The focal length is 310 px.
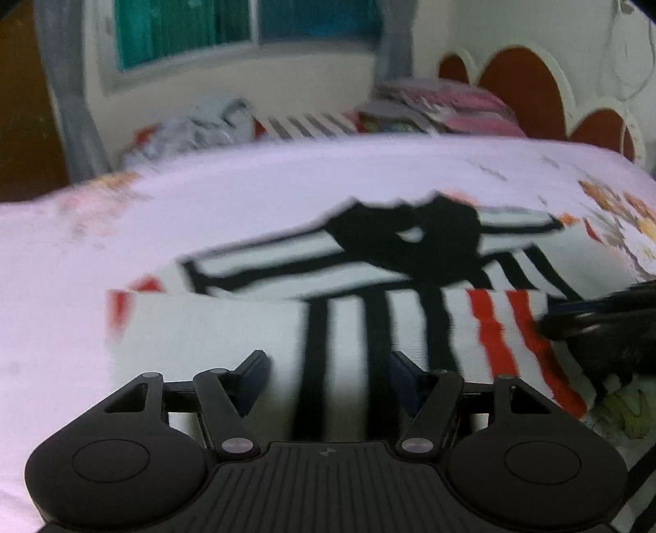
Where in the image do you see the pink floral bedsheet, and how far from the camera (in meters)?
(205, 213), 0.284 meters

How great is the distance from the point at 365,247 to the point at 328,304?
0.070m

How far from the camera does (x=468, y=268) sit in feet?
0.753

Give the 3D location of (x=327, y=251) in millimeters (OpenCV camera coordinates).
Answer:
(-1, -25, 241)

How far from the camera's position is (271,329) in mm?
184

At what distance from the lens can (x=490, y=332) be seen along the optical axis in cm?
17.2

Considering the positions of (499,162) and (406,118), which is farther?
(406,118)

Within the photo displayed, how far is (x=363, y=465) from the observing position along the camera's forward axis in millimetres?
55

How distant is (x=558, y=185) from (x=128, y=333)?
23.14 inches

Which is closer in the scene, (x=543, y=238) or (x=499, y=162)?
(x=543, y=238)

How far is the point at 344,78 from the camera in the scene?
1536 millimetres

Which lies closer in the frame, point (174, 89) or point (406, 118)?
point (406, 118)

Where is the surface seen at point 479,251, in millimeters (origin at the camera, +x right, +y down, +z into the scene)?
(132, -28, 247)

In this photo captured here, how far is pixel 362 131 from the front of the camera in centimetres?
133.1

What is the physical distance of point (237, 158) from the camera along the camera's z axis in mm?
386

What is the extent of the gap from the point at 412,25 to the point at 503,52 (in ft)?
2.084

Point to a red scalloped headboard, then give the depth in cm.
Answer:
(525, 82), 100.5 cm

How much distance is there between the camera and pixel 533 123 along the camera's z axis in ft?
3.491

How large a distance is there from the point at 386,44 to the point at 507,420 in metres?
2.002
